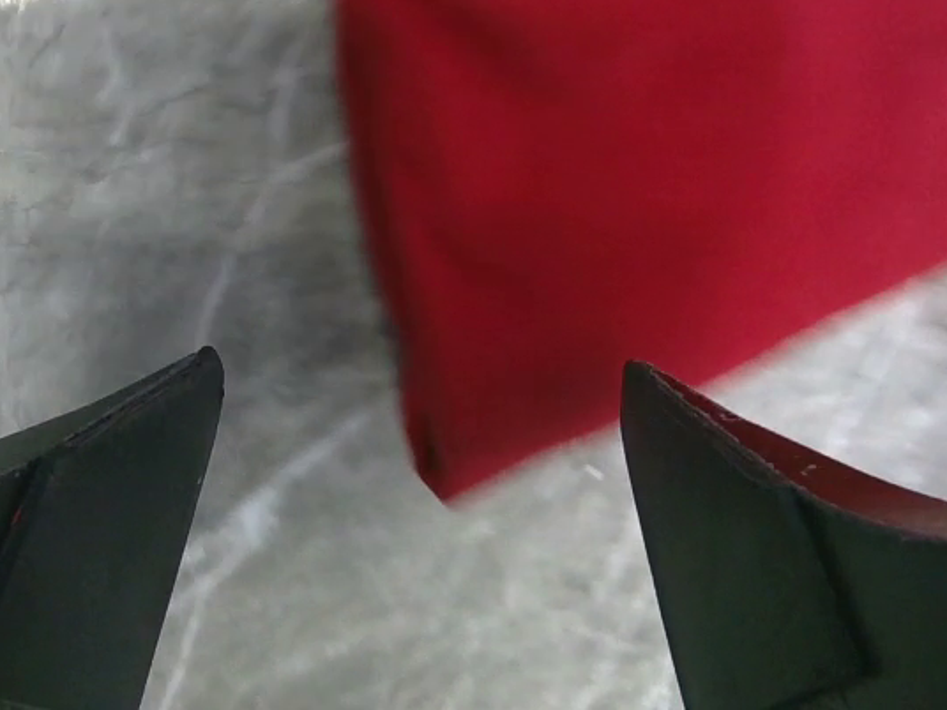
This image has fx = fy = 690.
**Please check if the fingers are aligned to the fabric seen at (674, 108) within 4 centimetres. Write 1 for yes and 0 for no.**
0

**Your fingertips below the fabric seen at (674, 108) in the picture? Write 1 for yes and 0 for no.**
1

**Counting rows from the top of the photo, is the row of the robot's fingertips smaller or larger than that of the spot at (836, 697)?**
smaller

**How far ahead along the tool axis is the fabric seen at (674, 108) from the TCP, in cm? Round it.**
9 centimetres

